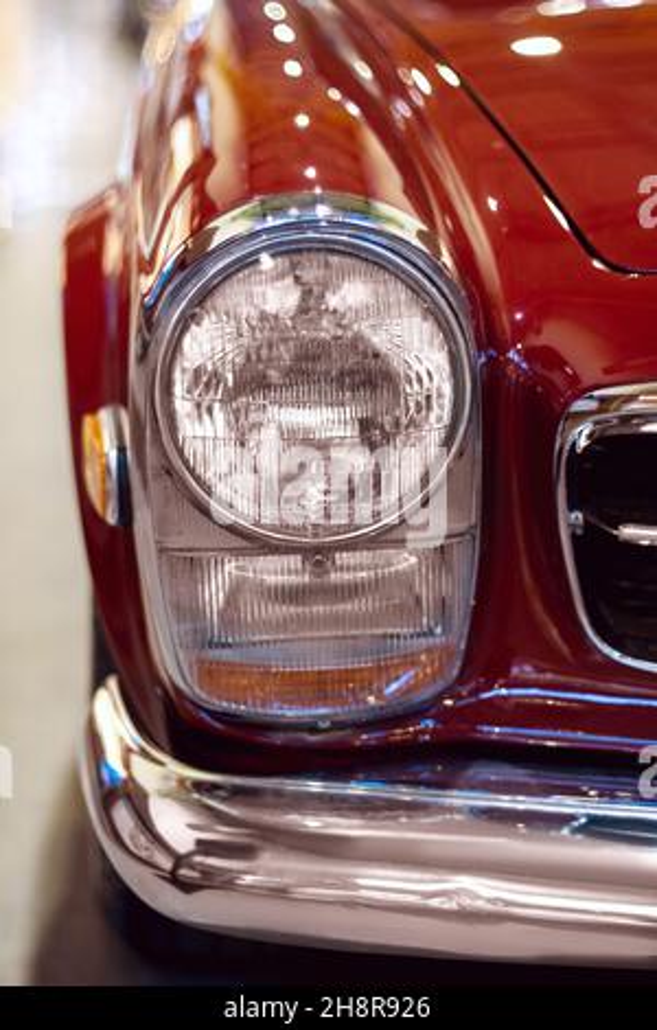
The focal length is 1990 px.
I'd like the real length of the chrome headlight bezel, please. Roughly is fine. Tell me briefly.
About 32 centimeters, I think.
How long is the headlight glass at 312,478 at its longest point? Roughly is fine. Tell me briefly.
around 30 centimeters
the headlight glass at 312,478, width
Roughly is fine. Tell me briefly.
Somewhere near 20 centimeters.
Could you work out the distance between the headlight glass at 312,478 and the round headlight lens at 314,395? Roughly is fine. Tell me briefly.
Around 5 centimeters.
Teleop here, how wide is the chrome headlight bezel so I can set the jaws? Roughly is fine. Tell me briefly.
The chrome headlight bezel: about 21 centimeters.
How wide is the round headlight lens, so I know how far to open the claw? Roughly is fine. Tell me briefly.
Something like 18 centimeters.
